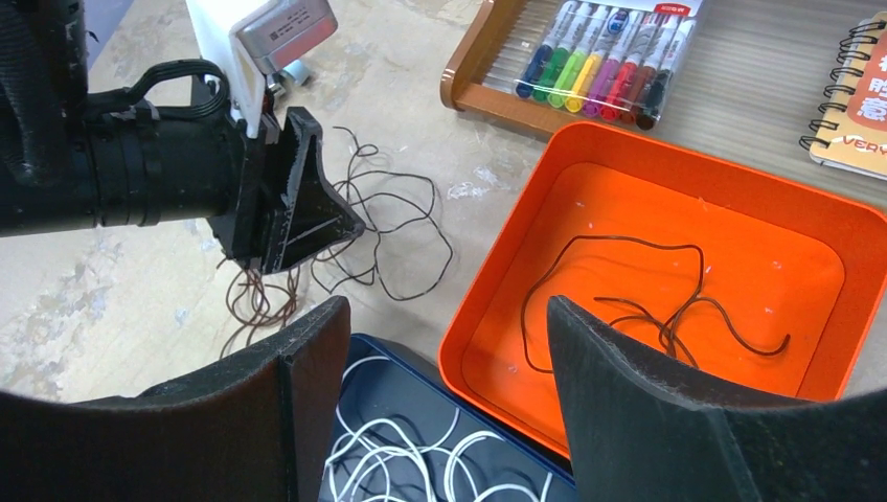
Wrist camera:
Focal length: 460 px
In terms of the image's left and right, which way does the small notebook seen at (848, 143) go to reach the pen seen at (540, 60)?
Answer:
left
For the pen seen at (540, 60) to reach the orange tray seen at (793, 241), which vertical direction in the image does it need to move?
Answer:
down
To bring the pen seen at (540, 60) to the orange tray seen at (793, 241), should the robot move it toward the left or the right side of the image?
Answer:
right
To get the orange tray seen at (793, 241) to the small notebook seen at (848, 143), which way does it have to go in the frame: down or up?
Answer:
up
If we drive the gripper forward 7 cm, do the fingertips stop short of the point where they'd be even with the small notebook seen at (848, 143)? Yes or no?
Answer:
yes
